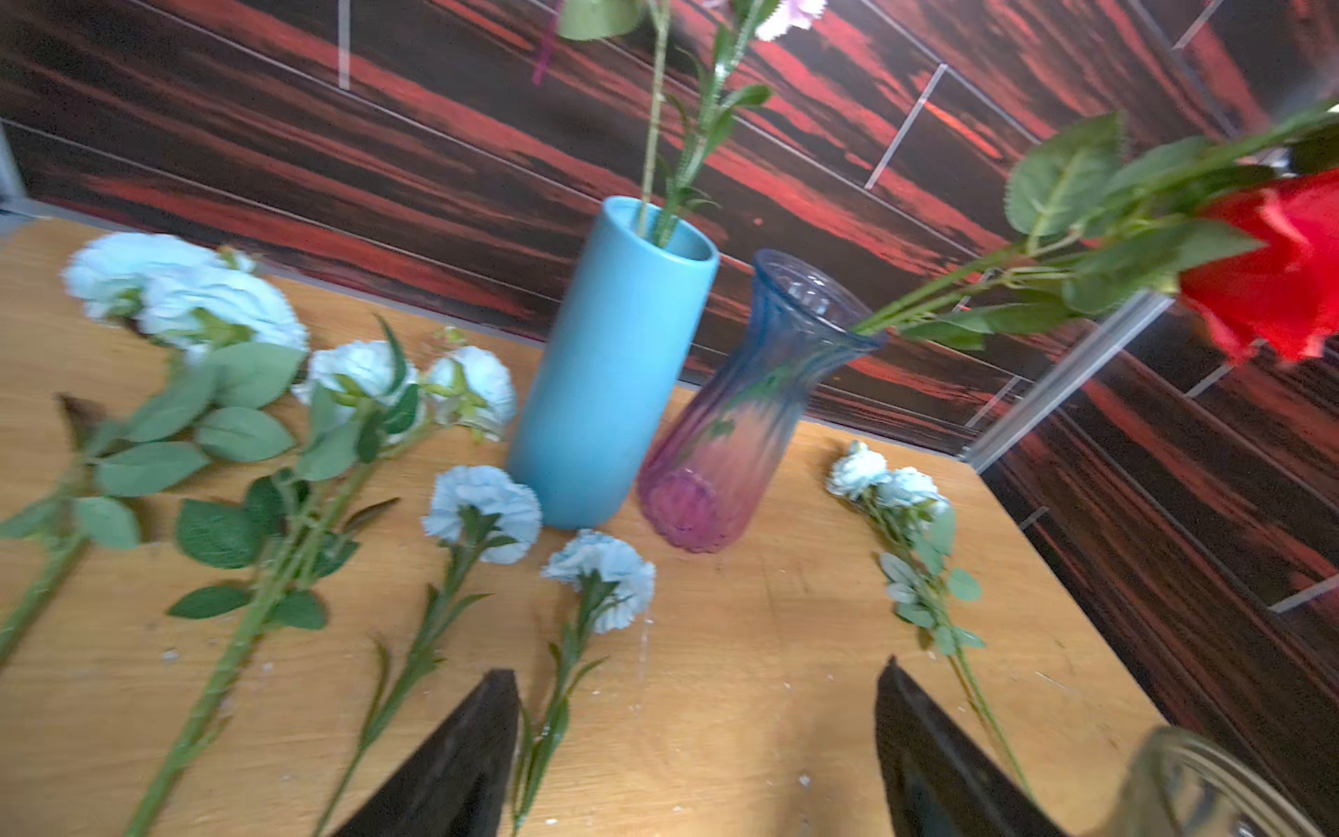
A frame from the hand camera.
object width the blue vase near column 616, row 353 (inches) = 3.2
